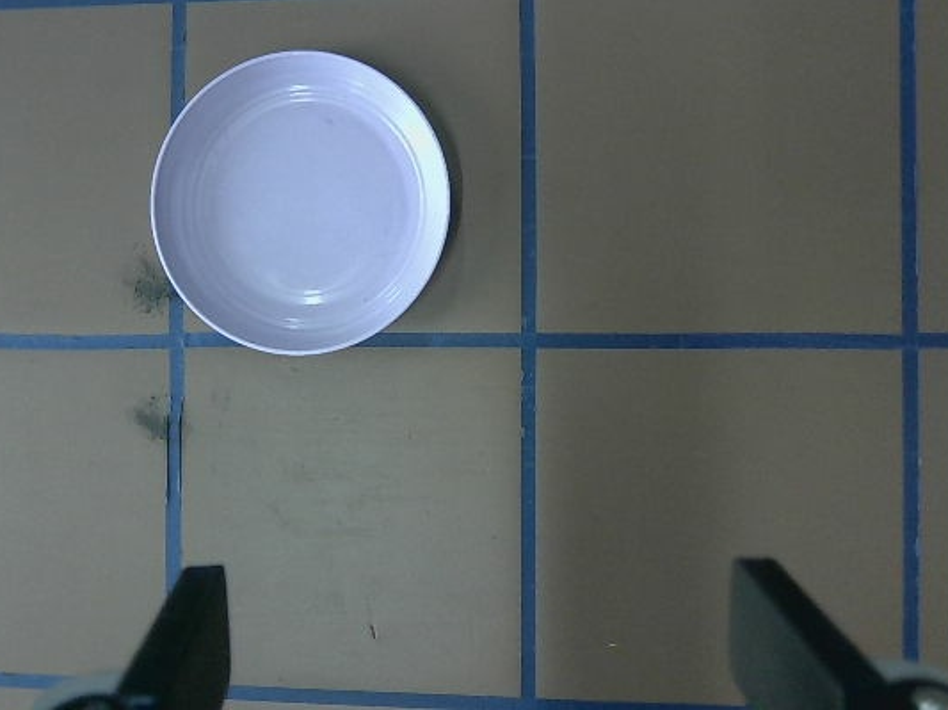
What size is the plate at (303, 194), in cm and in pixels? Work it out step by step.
Real size ≈ 19.5 cm
Edges: (300, 52), (300, 353)
Apparent size = 353 − 52 = 301 px
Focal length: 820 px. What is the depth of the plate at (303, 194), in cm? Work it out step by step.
Depth = focal length × real size ÷ apparent size = 820 × 19.5 ÷ 301 = 53.1 cm
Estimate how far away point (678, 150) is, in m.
0.532
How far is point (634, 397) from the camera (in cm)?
53.0
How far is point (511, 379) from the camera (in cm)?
53.8
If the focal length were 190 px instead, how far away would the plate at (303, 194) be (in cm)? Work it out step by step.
Depth = focal length × real size ÷ apparent size = 190 × 19.5 ÷ 301 = 12.3 cm
